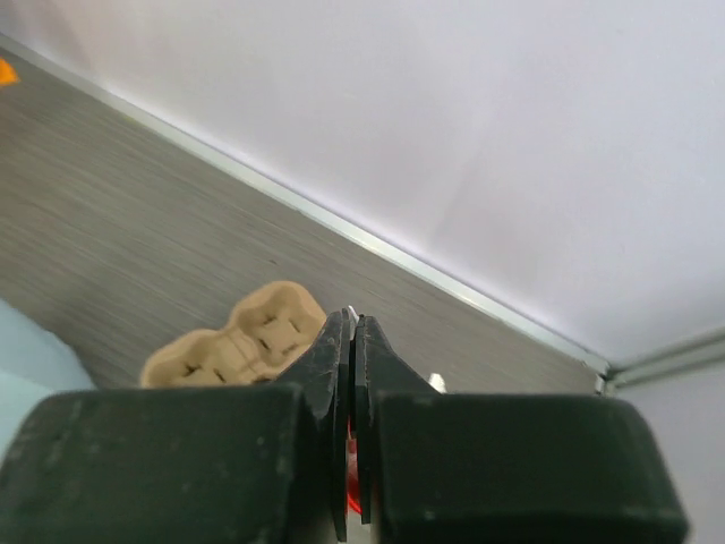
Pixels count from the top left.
Need to know the nearer one: the spot at pixel (298, 37) or the spot at pixel (326, 286). -> spot at pixel (298, 37)
Of the spot at pixel (537, 207) and the spot at pixel (91, 44), which is a longer way from the camera? -> spot at pixel (91, 44)
Say the depth of the spot at pixel (702, 304). Answer in millimeters. Digits only. -> 506
